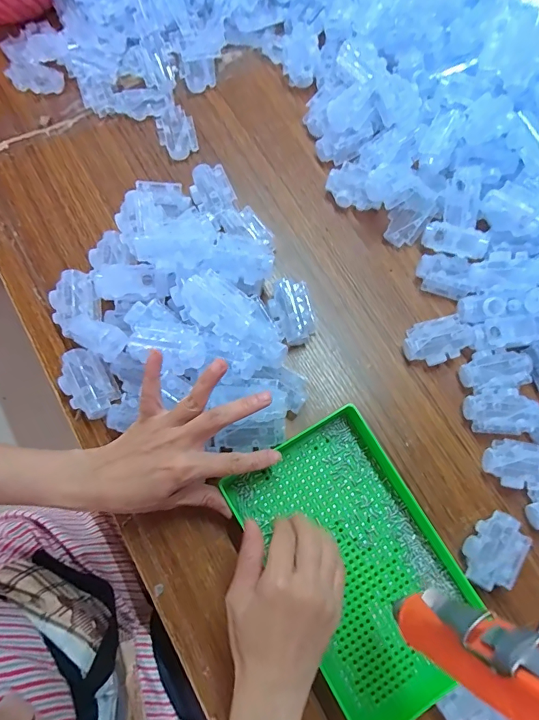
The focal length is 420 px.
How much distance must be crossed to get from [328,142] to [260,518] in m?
0.433

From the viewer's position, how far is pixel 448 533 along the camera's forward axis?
1.287 feet

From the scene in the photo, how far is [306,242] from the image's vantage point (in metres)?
0.499

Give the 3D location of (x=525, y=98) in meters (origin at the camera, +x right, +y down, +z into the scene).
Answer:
(0.281, -0.284, 0.467)

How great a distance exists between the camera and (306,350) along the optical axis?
456mm

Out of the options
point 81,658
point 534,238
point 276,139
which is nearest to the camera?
point 81,658

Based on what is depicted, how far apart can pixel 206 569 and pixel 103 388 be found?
0.198 meters

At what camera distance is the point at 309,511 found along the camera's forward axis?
1.270 ft

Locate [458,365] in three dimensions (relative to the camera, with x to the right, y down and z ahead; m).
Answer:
(0.206, 0.007, 0.447)

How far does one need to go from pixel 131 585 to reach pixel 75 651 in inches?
3.52

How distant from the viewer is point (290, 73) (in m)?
0.539

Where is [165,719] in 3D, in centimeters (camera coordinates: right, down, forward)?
(-10.5, 36.3, 40.0)

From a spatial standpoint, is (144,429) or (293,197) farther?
(293,197)

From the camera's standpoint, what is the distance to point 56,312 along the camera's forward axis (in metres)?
0.437

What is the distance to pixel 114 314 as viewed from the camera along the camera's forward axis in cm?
43.1

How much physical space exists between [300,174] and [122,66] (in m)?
0.260

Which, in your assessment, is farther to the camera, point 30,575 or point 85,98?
point 85,98

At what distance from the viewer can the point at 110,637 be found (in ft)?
1.302

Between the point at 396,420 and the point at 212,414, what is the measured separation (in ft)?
0.673

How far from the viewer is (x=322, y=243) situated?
0.501m

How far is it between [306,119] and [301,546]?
1.615 ft

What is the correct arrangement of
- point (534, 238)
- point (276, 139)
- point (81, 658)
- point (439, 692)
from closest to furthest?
1. point (439, 692)
2. point (81, 658)
3. point (534, 238)
4. point (276, 139)

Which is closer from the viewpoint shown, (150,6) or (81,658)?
(81,658)
